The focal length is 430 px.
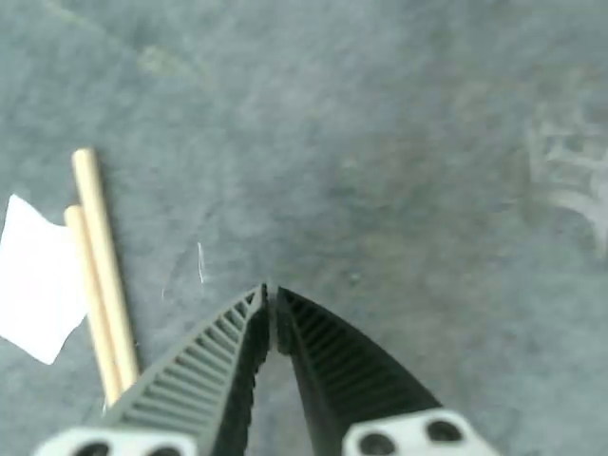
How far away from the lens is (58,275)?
0.135 m

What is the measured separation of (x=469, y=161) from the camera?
0.143 meters

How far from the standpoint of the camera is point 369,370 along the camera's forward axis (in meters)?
0.092

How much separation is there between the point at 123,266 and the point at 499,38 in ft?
0.460

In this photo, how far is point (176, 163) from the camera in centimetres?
13.5

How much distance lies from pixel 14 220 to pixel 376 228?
0.114 m

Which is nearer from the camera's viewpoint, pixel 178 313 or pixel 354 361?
pixel 354 361

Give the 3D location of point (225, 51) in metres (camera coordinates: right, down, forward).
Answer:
(-0.021, -0.051, 0.131)

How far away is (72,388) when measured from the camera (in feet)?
0.491

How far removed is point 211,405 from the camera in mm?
83

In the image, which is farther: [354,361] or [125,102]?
[125,102]

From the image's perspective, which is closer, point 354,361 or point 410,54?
point 354,361

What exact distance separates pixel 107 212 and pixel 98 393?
65 mm

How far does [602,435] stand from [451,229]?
0.388 ft

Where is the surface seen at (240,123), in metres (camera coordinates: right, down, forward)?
(-0.017, -0.031, 0.135)

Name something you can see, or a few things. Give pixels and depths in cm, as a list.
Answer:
- white scrap (39,286): 13.6 cm

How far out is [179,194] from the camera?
137 millimetres

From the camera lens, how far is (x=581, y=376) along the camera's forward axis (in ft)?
0.559
